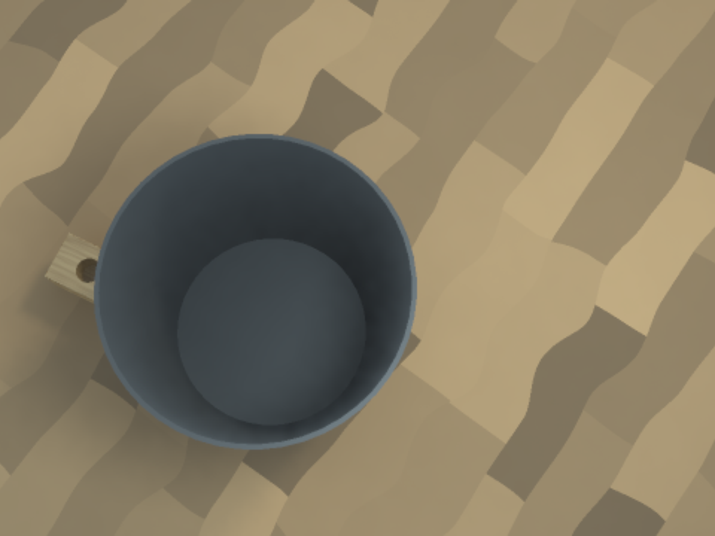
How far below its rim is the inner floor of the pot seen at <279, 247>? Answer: approximately 16.7 cm
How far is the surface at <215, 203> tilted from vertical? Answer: approximately 8°
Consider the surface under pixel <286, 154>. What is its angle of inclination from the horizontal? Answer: approximately 86°
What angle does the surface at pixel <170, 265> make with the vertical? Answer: approximately 9°
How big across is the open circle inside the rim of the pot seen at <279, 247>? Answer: approximately 19.7 cm
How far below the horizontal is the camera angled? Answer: approximately 76°
